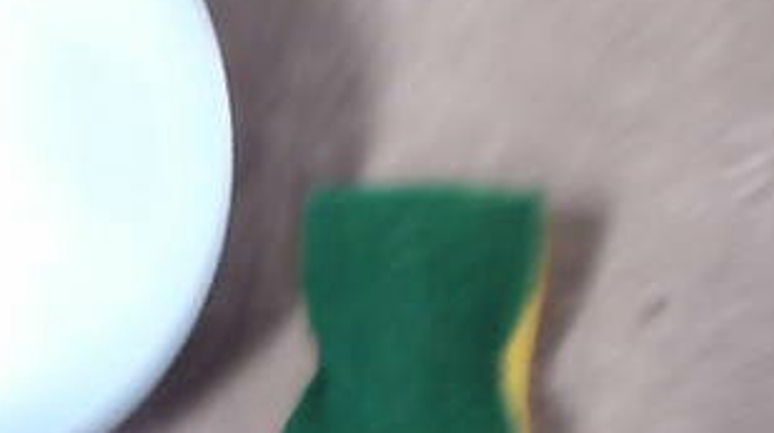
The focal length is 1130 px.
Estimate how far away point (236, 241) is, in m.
0.359
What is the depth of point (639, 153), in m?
0.324
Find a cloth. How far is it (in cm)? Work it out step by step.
Pixel: (409, 381)
Edge pixels: (315, 371), (530, 389)
Size in the image = sqrt((530 - 315)**2 + (389 - 371)**2) = 216 px
Actual size ~ 5.8 cm
Distance from the camera = focal length * actual size / size in the image = 1130 * 5.8 / 216 = 30.3 cm
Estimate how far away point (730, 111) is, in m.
0.319
